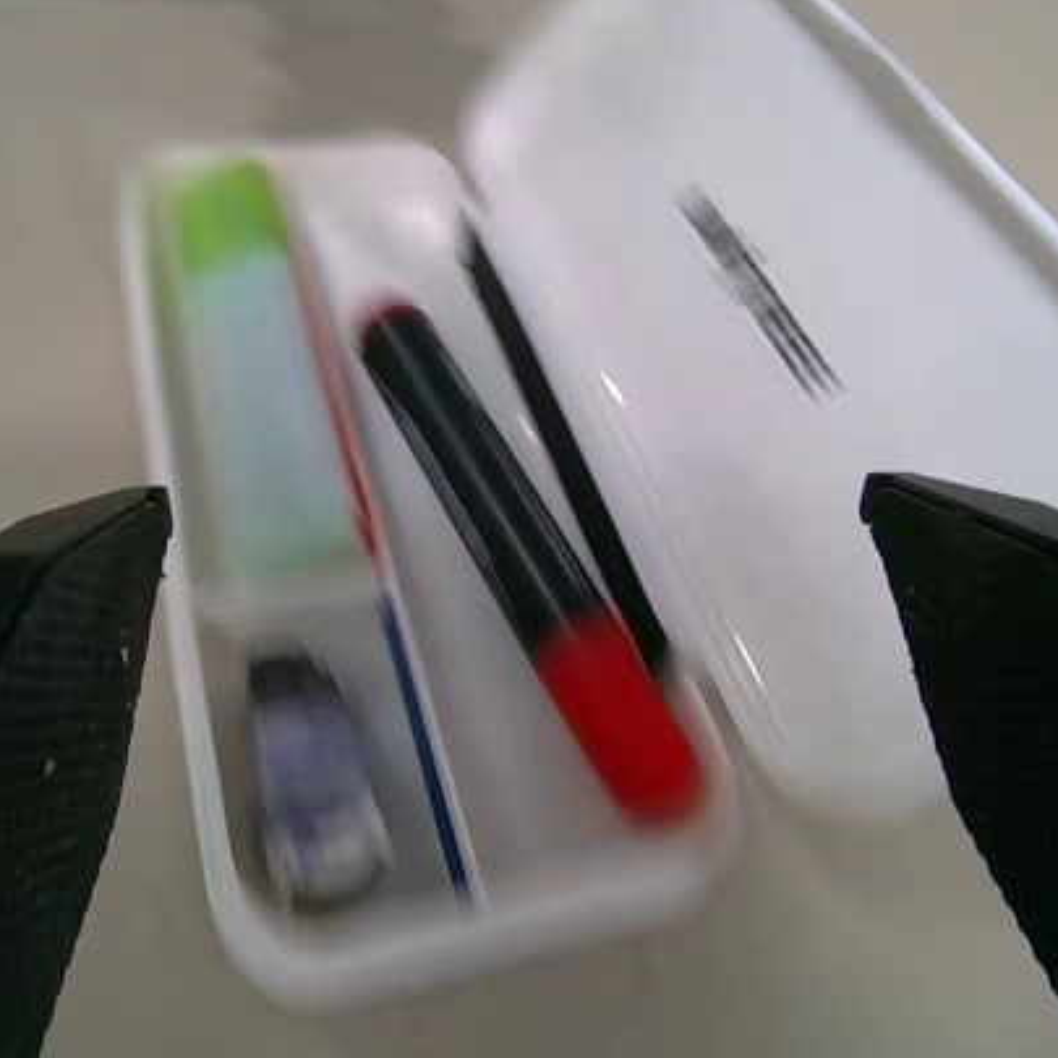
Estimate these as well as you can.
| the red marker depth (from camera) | 17.7cm. |
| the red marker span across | 1.7cm. |
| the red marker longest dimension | 11.4cm. |
